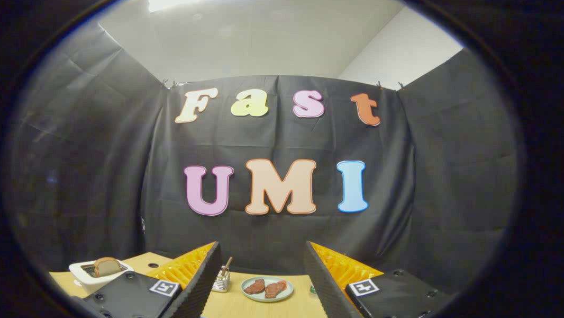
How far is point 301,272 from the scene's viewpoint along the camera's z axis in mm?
728

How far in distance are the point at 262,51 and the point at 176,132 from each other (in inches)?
88.48

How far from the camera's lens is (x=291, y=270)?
0.732 m

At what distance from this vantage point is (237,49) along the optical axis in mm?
2176

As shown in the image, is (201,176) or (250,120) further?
(250,120)

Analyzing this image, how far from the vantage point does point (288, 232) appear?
2.659ft

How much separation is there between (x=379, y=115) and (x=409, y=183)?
56.0 centimetres

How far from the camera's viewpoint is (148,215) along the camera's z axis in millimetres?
795

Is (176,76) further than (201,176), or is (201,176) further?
(176,76)

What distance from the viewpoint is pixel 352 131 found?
39.94 inches

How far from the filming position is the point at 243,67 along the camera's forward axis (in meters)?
2.565

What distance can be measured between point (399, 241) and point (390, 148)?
66.0 centimetres

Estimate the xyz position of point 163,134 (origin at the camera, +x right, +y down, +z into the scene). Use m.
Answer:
(-0.841, -0.225, 1.028)

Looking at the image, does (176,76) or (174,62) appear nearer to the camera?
(174,62)

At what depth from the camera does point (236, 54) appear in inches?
89.93

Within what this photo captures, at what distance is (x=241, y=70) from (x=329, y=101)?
2.247 metres

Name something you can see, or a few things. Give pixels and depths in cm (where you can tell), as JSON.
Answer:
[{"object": "small holder", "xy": [222, 281], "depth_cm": 45.9}, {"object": "wooden table", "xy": [254, 314]}, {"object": "white toaster", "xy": [98, 275]}, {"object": "light plate", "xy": [267, 289], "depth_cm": 47.8}]

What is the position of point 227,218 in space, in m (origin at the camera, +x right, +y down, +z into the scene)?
(-0.288, 0.356, 0.841)
